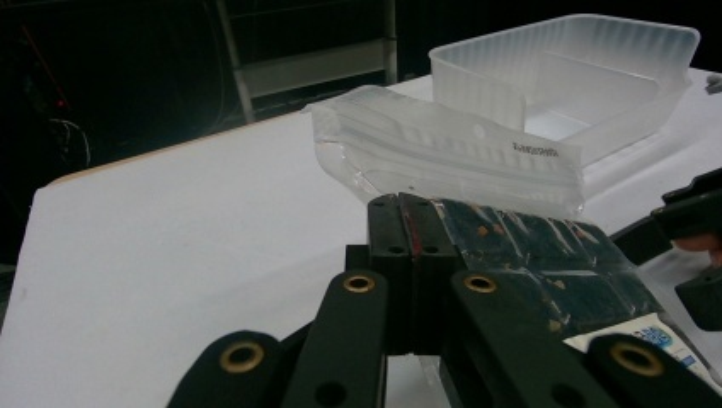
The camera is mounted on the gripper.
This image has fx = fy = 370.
Which is closer to where the photo was taken from, pixel (387, 226) or pixel (208, 277)?
pixel (387, 226)
I'd like the distance from the camera to the bag seen at (527, 255).
0.109 m
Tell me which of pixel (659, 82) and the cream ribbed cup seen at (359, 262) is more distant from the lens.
not in frame
